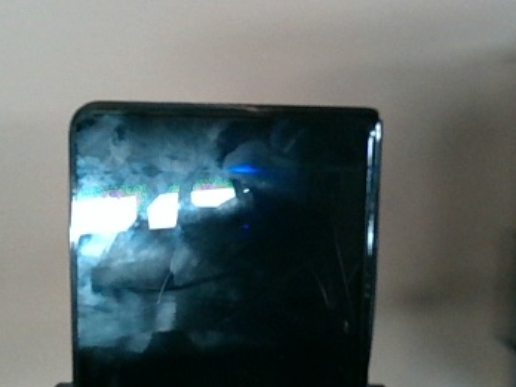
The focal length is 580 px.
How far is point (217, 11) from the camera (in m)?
0.32
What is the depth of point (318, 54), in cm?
33.0
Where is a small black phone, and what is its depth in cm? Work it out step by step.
Location: (224, 220)
Edges: (73, 327), (371, 327)
Size in pixels = 371 - 73 = 298 px
Actual size ≈ 7.6 cm
Depth = focal length × actual size / size in pixels = 580 × 7.6 / 298 = 14.8 cm
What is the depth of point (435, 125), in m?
0.35
